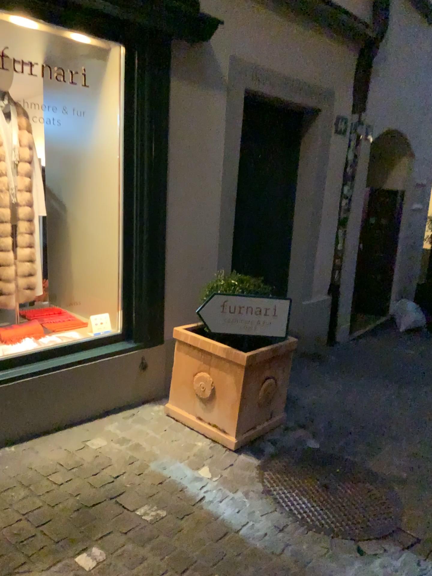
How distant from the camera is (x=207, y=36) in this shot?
2.84 m

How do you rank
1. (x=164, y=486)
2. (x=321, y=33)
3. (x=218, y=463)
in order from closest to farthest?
(x=164, y=486)
(x=218, y=463)
(x=321, y=33)

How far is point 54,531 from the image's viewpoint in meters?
1.87

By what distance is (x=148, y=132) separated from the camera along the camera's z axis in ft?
9.37

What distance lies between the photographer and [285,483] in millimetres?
2412

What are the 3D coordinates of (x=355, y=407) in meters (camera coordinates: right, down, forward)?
(1.02, 0.91, 3.47)

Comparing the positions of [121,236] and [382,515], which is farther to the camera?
[121,236]

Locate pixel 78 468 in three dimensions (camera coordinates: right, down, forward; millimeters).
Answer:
(-657, 898, 2303)

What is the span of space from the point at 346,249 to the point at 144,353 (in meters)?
2.66

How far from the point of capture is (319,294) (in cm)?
477

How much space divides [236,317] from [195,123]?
135 centimetres

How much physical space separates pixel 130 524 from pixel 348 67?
13.7ft

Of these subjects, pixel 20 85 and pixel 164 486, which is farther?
pixel 20 85

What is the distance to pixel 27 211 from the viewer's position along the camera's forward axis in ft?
9.58

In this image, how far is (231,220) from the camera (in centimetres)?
369

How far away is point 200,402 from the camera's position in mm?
2793

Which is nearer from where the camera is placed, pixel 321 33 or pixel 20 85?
pixel 20 85

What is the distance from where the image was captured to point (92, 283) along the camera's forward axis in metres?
3.64

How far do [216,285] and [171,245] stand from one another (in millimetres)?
525

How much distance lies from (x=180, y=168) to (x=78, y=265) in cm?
107

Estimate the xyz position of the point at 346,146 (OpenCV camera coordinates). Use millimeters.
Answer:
(1267, -1306, 4609)

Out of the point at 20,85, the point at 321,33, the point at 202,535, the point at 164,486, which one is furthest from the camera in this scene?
the point at 321,33

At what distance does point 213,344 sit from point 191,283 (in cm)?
84
